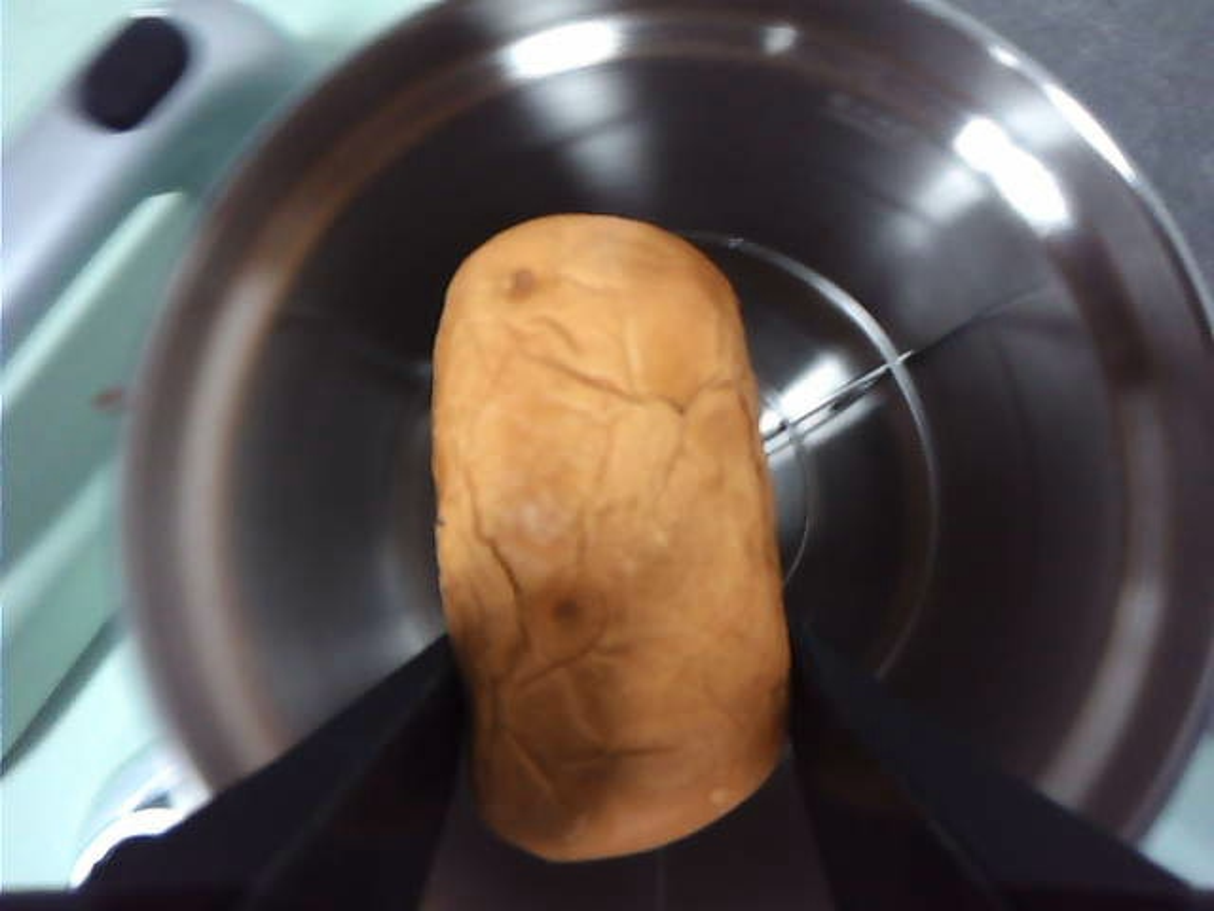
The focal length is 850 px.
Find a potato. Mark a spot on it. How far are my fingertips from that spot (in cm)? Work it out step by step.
Where the fingertips would meet: pixel (629, 658), depth ≈ 12.3 cm
Potato: pixel (609, 558), depth ≈ 9.9 cm
Ahead = object depth - fingertip depth = 9.9 - 12.3 = -2.4 cm
Right of the fingertips ≈ -0.2 cm
Down from the fingertips ≈ -1.7 cm
Straight-line distance = sqrt(ahead^2 + right^2 + down^2) = sqrt((-2.4)^2 + (-0.2)^2 + (-1.7)^2) = 2.9 cm
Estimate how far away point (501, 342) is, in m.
0.104
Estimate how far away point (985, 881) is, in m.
0.067
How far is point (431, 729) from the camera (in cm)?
10.3
